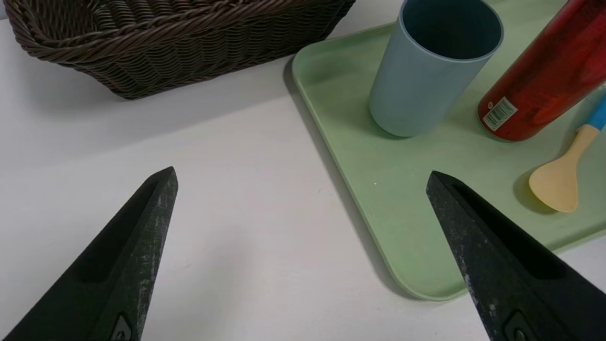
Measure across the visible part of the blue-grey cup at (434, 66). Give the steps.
Physical span: about 6.5 cm
Endpoints: (385, 47), (471, 80)
Apparent span = sqrt((471 - 385)^2 + (80 - 47)^2) = 92 px
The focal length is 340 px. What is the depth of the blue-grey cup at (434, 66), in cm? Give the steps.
Depth = focal length * physical span / apparent span = 340 * 6.5 / 92 = 24.0 cm
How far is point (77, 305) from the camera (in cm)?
6.7
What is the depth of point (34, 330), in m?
0.06
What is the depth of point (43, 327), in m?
0.06
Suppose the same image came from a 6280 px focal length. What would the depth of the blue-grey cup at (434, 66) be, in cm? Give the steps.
Depth = focal length * physical span / apparent span = 6280 * 6.5 / 92 = 443.7 cm
